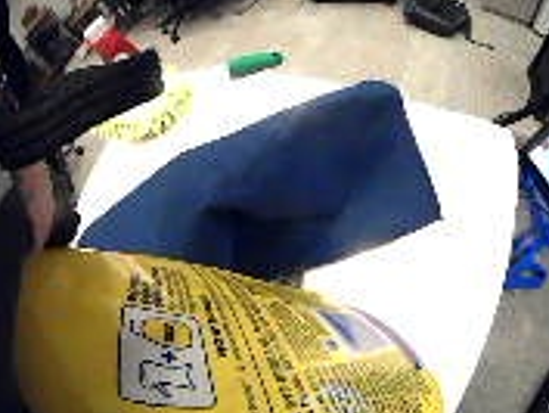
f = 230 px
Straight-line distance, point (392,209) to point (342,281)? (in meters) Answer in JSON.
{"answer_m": 0.079}

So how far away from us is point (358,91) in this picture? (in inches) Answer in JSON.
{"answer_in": 6.1}

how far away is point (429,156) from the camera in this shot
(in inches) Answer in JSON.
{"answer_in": 8.0}

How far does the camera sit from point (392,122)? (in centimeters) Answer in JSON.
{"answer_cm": 17.7}

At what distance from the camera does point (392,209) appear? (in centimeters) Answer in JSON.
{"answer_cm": 19.2}

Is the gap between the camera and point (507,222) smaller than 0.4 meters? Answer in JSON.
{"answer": true}

